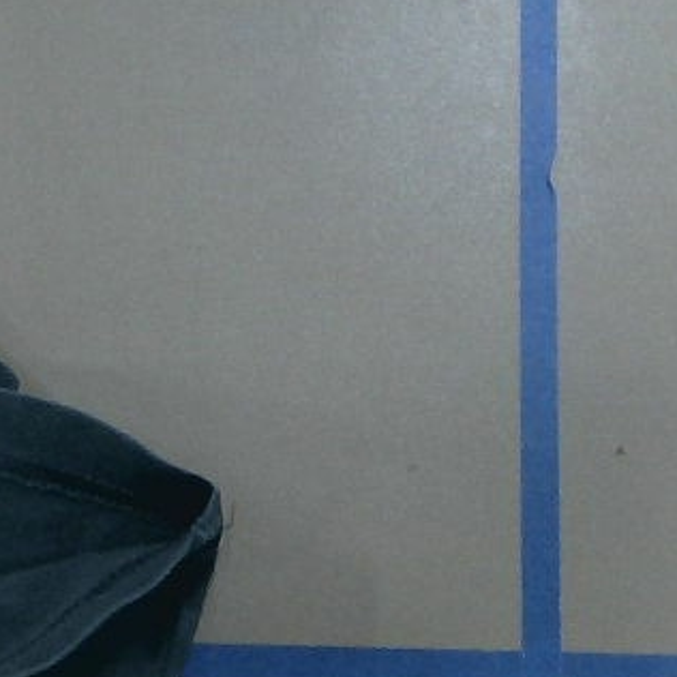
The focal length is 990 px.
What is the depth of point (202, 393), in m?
0.270
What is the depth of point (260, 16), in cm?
28.2
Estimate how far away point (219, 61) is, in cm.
28.1
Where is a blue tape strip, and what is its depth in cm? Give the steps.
Location: (217, 663)
Endpoints: (189, 662), (521, 670)
Apparent size = sqrt((521 - 189)^2 + (670 - 662)^2) = 332 px
True size: about 8.6 cm
Depth = focal length * true size / apparent size = 990 * 8.6 / 332 = 25.6 cm
